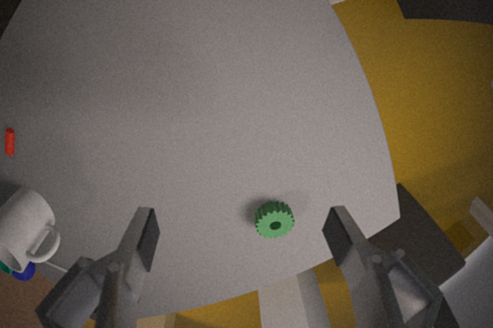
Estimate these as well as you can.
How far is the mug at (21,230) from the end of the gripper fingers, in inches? I estimate 11.4 inches.
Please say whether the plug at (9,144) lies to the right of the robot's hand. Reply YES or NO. NO.
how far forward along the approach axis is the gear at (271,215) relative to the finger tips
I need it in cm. 8.8 centimeters.
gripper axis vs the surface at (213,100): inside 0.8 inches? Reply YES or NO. NO.
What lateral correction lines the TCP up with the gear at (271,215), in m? Best guess: 0.039 meters right.
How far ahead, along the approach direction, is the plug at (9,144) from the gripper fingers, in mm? 100 millimeters more.
